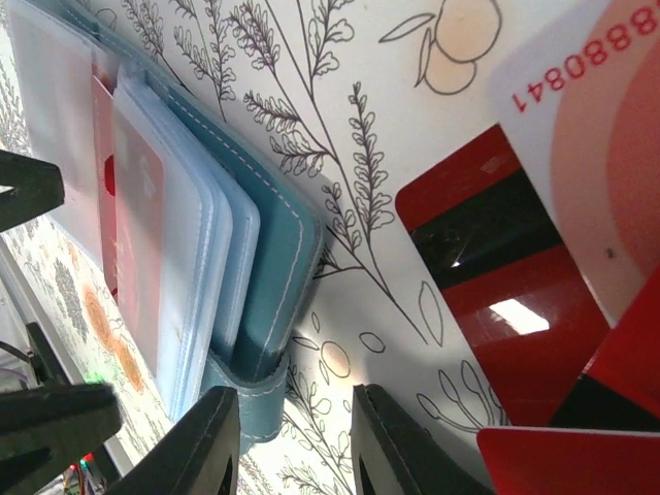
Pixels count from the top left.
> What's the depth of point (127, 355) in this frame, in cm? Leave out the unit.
22.4
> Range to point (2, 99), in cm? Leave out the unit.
26.2
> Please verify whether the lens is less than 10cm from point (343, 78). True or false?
true
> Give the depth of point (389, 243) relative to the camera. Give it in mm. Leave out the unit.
80
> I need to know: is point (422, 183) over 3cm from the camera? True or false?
true
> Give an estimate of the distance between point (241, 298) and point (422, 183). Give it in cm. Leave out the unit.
5.0
